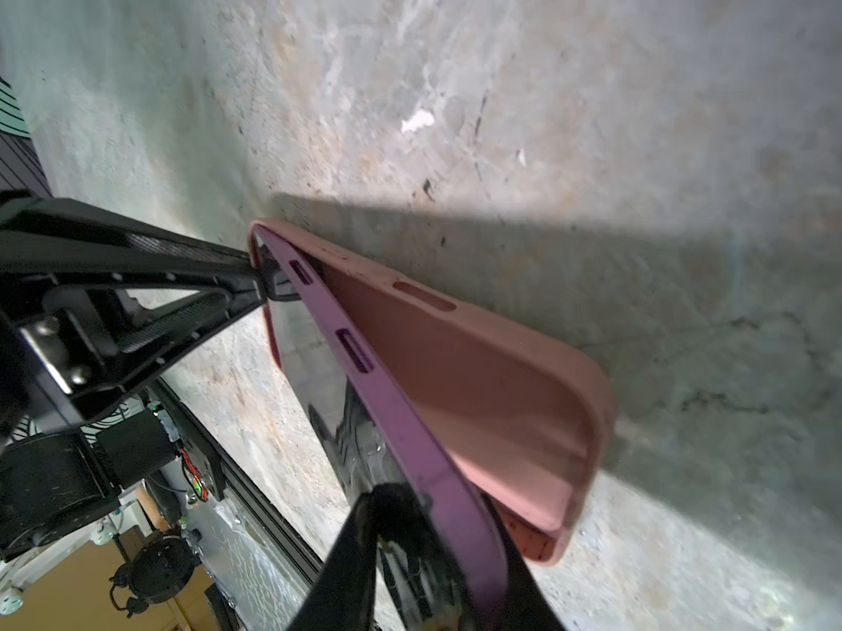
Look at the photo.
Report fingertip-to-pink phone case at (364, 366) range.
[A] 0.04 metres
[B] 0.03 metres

[A] 0.04 metres

